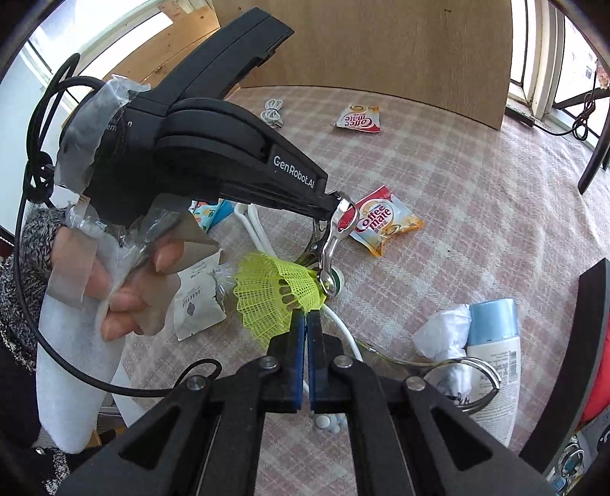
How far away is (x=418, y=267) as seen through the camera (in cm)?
17.4

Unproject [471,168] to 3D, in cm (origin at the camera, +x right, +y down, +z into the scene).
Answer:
(18.0, -9.7, 19.3)

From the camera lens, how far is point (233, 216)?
25.5cm

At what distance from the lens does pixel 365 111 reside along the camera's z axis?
10.12 inches

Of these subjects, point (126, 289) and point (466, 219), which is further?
point (466, 219)

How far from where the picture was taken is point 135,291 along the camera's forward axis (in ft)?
0.286

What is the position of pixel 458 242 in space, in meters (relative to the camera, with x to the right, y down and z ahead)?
(0.132, -0.014, 0.172)

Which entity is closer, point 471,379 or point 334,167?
point 471,379

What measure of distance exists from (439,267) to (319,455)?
178 mm

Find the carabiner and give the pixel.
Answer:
(330, 244)

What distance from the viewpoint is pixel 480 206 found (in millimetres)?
177

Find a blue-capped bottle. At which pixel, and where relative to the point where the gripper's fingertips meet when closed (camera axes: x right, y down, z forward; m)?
[492,355], offset (0.118, 0.025, -0.024)

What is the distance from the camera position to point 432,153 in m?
0.216

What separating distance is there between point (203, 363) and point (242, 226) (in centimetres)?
14.6

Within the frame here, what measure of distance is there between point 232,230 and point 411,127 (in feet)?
0.818

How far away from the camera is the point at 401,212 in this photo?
0.195m

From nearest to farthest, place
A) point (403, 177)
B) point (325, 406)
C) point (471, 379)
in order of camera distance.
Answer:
point (325, 406)
point (471, 379)
point (403, 177)

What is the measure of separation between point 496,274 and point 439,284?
5.7 centimetres

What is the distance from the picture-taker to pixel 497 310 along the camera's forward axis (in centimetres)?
11.5

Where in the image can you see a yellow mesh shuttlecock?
(272, 298)
